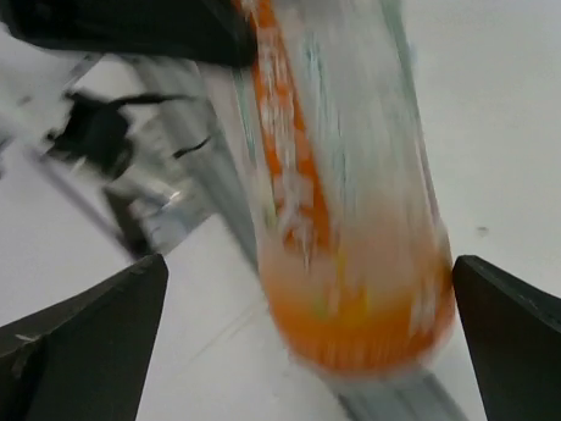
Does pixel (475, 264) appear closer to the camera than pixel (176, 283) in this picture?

Yes

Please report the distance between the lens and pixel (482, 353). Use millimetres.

Approximately 123 millimetres

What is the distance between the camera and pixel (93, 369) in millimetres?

Approximately 106 millimetres

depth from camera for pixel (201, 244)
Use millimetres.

Approximately 554 millimetres

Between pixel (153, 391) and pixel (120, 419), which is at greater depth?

Pixel (153, 391)

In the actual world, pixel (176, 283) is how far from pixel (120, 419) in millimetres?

Approximately 441 millimetres

